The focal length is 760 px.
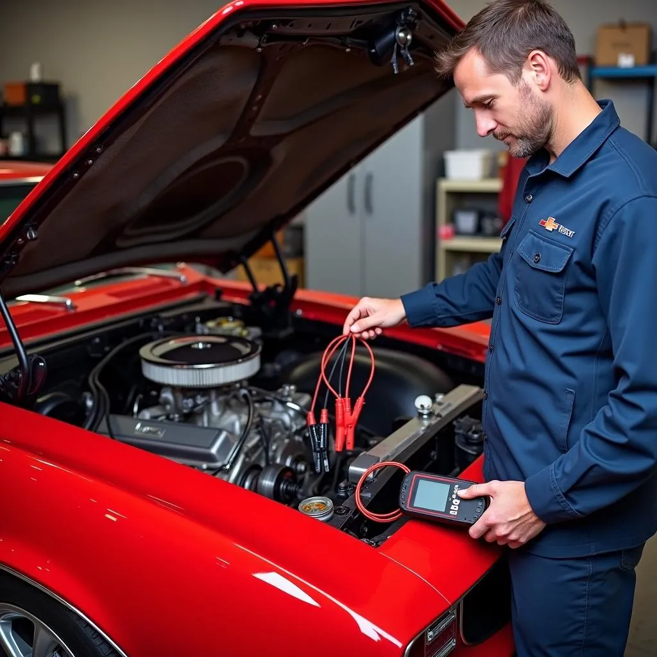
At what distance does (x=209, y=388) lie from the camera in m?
1.91

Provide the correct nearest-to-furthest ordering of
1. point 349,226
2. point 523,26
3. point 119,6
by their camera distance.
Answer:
point 523,26 → point 349,226 → point 119,6

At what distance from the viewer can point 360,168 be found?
567 cm

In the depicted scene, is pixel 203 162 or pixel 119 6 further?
pixel 119 6

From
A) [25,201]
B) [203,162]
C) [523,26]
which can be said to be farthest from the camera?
[203,162]

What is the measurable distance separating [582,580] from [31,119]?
7.43 m

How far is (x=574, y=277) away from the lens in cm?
120

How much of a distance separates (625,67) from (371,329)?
13.0ft

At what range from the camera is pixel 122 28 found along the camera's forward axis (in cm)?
737

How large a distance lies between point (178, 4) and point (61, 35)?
1.51 metres

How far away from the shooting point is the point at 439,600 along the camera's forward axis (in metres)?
1.19

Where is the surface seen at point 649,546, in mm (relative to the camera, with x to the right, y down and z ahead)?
(1119, 762, 2658)

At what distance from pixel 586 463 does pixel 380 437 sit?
862 mm

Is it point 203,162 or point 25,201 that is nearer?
point 25,201

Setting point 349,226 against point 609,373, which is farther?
point 349,226

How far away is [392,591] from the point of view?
117 cm

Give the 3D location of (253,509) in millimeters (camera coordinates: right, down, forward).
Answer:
(-129, 313, 1319)

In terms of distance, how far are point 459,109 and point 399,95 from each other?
13.4 ft

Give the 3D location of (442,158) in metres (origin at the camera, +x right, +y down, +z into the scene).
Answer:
(0.86, -1.29, 5.79)

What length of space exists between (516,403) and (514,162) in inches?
154

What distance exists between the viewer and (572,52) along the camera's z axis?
1234 mm

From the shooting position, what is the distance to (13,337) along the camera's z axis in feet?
5.45

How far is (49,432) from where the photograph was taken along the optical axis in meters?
1.55
